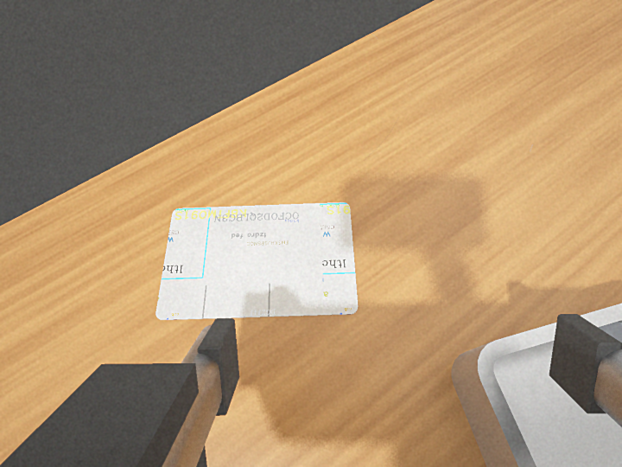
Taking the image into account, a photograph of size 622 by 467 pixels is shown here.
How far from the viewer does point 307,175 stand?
0.597ft

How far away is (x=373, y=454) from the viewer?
0.422 feet

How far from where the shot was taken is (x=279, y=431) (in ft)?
0.436

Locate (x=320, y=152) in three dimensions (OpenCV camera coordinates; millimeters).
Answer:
(5, -42, 188)

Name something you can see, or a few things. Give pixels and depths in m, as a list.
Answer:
- card (258, 262): 0.161 m

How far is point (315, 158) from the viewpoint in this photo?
0.186 m

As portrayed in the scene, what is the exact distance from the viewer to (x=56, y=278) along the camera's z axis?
0.162 m

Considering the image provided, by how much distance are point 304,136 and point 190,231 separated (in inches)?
3.06

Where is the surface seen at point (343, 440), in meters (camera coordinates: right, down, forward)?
(0.012, 0.076, 0.131)

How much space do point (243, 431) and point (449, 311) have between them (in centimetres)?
9.4

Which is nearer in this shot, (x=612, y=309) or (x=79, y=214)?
(x=612, y=309)

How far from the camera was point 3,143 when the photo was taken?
0.198m

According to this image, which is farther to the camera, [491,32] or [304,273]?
[491,32]

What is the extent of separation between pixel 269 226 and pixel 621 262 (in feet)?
0.514

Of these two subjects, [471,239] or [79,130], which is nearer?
[471,239]

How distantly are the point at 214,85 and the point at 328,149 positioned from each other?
0.273 feet

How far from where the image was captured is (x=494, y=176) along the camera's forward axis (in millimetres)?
178

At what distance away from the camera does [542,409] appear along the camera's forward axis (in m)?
0.131
